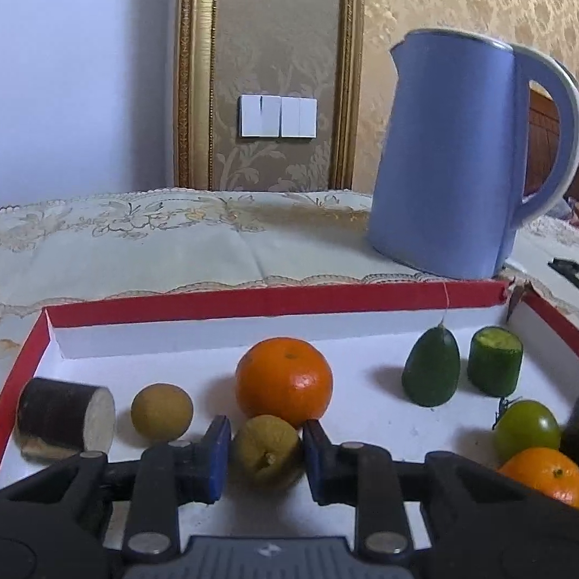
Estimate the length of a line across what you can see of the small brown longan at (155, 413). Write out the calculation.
Actual size ≈ 2.7 cm
Opposite edges: (130, 417), (193, 408)
Apparent size = sqrt((193 - 130)^2 + (417 - 408)^2) = 64 px
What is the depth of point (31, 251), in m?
0.345
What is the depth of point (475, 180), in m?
0.299
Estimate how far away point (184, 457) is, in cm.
10.2
